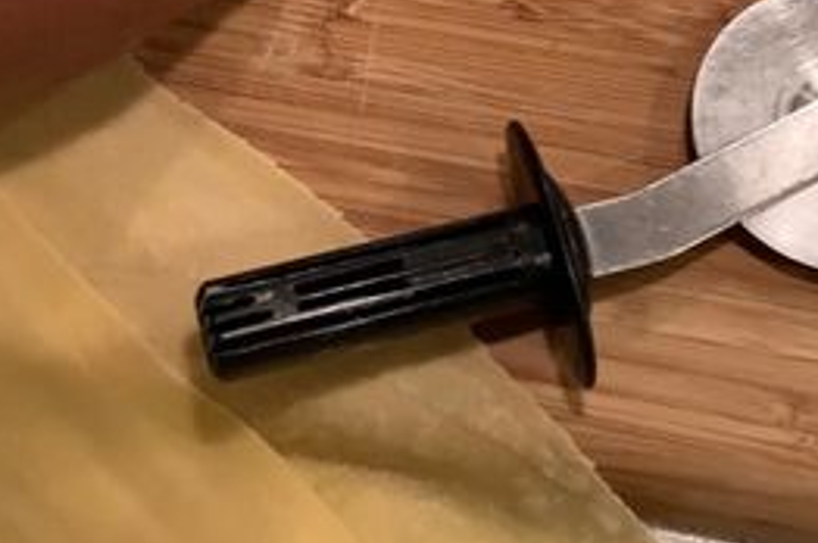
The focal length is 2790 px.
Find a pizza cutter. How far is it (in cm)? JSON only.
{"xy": [766, 160], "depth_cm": 71.3}
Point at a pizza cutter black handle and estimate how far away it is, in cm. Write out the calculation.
Position in the image: (410, 282)
Edge pixels: (201, 329), (582, 241)
Span in pixels = √((582 − 201)² + (329 − 241)²) = 391 px
Actual span ≈ 9.8 cm
Distance = focal length × actual span ÷ span in pixels = 2790 × 9.8 ÷ 391 = 69.9 cm
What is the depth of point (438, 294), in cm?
69.9
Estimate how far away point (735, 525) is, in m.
0.72
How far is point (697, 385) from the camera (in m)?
0.72
